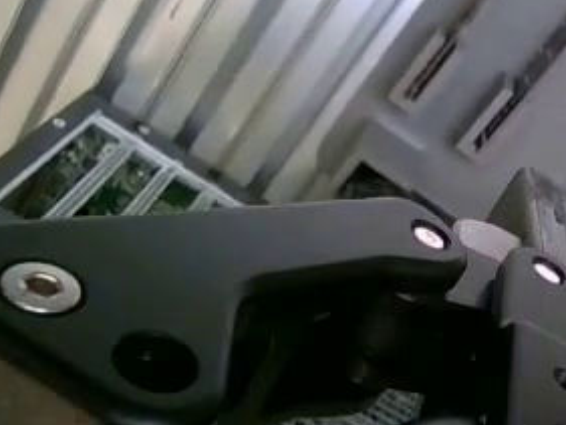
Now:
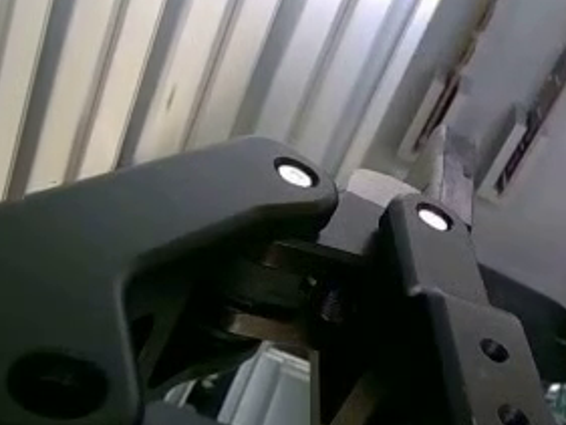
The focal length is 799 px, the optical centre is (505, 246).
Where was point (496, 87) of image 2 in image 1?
[490, 52]
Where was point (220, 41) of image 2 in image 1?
out of view
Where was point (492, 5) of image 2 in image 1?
out of view
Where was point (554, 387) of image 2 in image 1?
hidden
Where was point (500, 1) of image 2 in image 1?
out of view
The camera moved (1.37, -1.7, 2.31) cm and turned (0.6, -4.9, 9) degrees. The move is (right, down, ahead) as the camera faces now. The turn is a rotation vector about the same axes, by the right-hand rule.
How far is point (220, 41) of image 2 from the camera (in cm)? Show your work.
Match in image 1: out of view, so can't triangulate
Estimated depth ≈ 32.2 cm
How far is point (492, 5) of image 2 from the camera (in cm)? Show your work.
Match in image 1: out of view, so can't triangulate
Estimated depth ≈ 30.7 cm
